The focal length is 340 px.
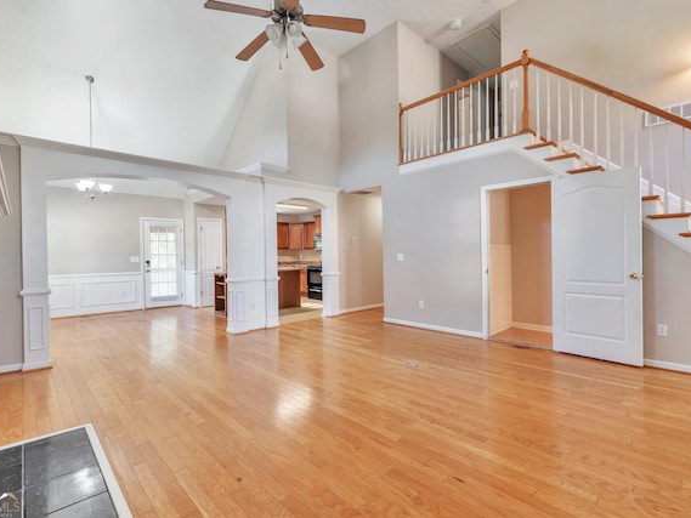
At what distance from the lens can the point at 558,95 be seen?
4482mm

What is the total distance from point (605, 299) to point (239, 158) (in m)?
6.42

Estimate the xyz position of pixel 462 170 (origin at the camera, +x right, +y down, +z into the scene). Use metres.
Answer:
(1.67, -1.28, 4.92)

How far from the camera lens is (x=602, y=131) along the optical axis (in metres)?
4.52

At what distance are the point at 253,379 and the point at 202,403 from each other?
0.60 m

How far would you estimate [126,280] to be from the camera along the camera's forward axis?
23.9 feet

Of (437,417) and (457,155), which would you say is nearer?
(437,417)

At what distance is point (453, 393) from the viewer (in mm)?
2913

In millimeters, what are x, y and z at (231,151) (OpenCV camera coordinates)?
(-2486, -2339, 7155)

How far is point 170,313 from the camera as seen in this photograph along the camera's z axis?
698 cm

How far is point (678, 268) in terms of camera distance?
3418 mm

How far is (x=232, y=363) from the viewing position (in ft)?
12.2

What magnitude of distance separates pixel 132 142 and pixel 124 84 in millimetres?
1146

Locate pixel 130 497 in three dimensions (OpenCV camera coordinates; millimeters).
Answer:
(-1078, 1196, 1634)

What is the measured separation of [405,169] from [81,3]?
16.1 ft

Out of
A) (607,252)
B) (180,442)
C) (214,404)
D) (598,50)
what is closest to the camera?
(180,442)

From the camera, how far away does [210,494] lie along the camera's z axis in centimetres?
167

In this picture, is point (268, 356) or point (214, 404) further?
point (268, 356)

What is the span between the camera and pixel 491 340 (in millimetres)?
4654

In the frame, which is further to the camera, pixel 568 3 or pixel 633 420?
pixel 568 3

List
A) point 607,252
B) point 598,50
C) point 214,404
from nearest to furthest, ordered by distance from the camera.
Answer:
point 214,404, point 607,252, point 598,50

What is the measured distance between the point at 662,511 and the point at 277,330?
4538 mm

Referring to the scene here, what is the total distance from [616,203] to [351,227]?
13.9ft
